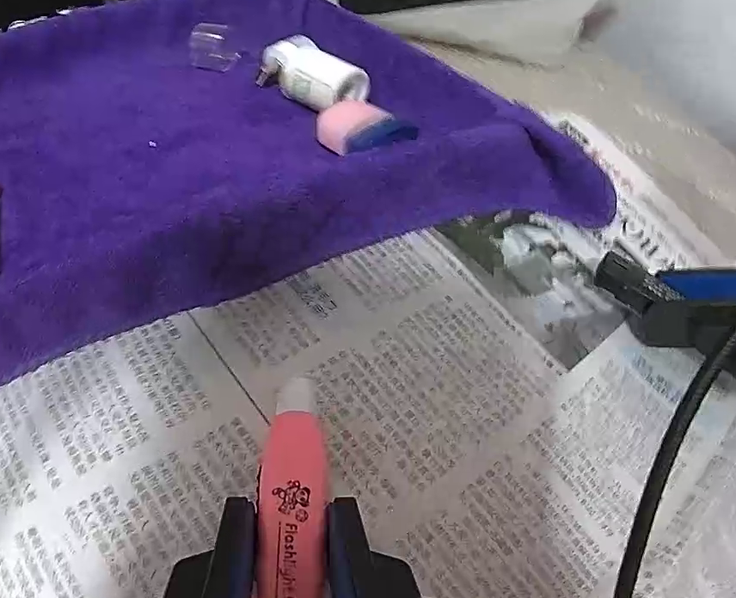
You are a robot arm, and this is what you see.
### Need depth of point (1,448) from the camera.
Point (1,448) sits 0.116 metres from the camera.

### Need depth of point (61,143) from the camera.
Point (61,143) sits 0.201 metres from the camera.

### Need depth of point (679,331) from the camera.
Point (679,331) sits 0.178 metres from the camera.

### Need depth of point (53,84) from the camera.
Point (53,84) sits 0.234 metres from the camera.

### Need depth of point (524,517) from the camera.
Point (524,517) sits 0.137 metres from the camera.

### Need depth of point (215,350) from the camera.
Point (215,350) sits 0.154 metres from the camera.

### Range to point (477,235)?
Seen from the camera, point (477,235) lies at a depth of 0.216 metres.

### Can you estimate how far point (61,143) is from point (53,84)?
In the real scene, point (53,84) and point (61,143) are separated by 0.066 metres, point to point.

